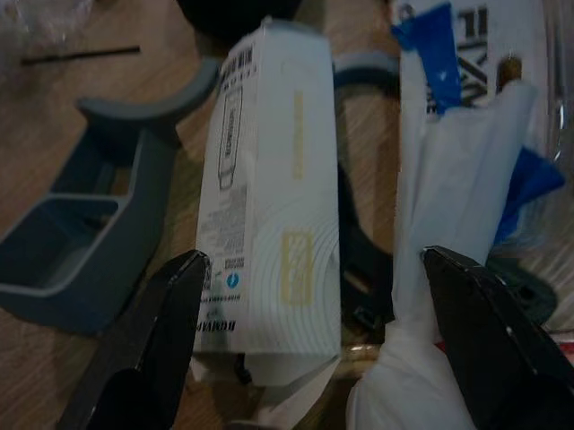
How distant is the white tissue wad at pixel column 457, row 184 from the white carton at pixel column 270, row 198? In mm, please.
60 mm.
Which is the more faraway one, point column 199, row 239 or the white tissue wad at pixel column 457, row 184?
Point column 199, row 239.
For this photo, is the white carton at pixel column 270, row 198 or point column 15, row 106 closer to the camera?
The white carton at pixel column 270, row 198.
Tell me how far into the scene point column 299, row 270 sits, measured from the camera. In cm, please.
11.2 cm.
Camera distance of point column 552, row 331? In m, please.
0.111 m.
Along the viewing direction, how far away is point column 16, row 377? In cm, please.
14.7 cm.
